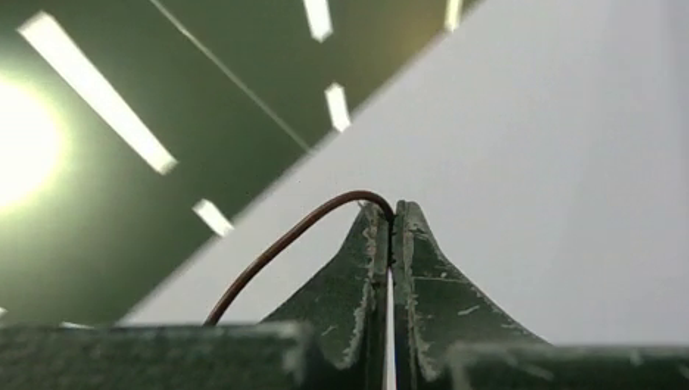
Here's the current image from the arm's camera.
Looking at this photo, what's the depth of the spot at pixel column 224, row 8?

The distance from the camera to the spot at pixel column 224, row 8 is 50 inches.

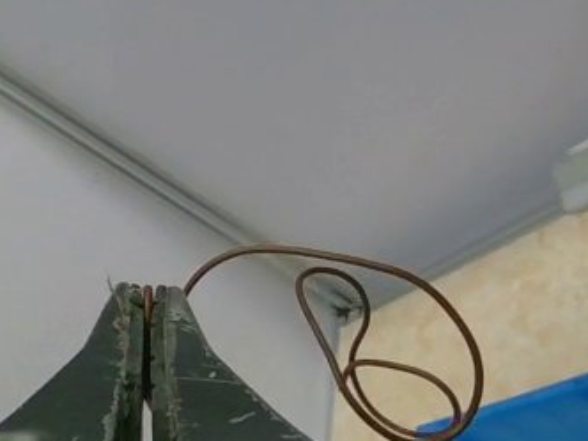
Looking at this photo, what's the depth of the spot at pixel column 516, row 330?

The distance from the camera to the spot at pixel column 516, row 330 is 36 inches.

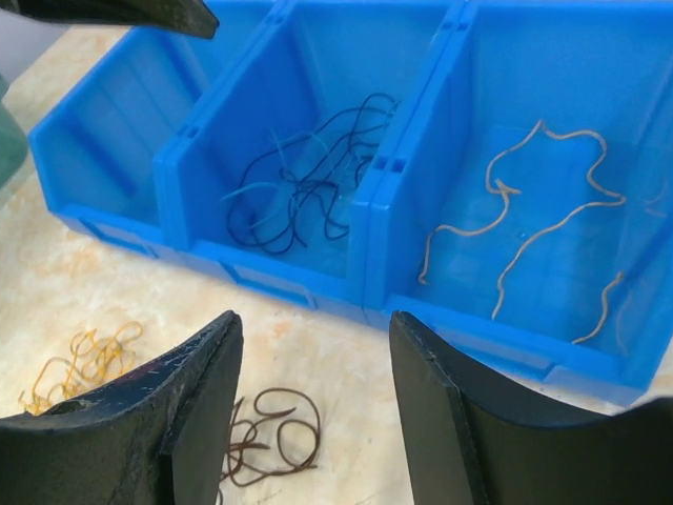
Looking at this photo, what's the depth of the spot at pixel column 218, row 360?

The distance from the camera to the spot at pixel column 218, row 360 is 4 inches.

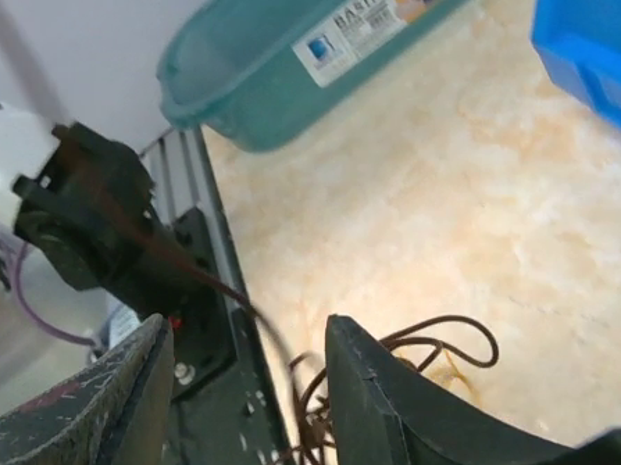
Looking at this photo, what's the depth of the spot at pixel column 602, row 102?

The distance from the camera to the spot at pixel column 602, row 102 is 12 inches.

